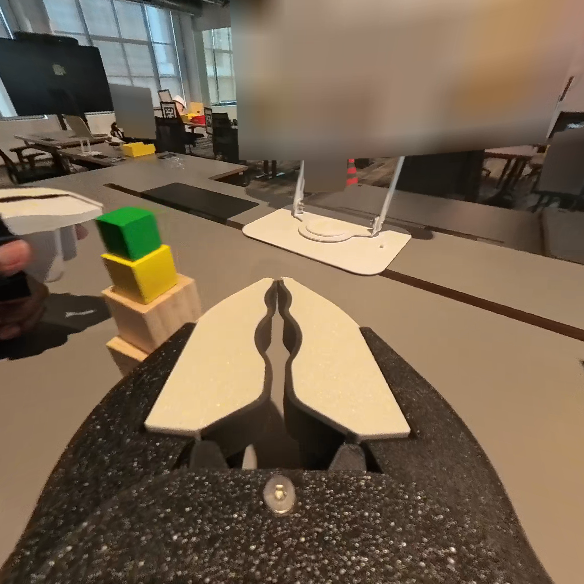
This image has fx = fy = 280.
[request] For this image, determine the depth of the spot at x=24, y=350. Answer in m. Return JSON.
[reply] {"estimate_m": 0.231}
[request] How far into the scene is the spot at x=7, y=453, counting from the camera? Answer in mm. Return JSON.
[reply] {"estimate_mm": 165}
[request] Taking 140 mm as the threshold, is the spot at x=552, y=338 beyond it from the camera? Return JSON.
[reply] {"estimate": true}
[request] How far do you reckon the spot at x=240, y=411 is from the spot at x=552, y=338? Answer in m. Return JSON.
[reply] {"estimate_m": 0.324}
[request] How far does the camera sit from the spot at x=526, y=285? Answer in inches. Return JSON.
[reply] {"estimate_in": 13.4}
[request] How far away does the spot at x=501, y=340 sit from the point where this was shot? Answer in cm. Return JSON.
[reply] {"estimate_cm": 26.6}
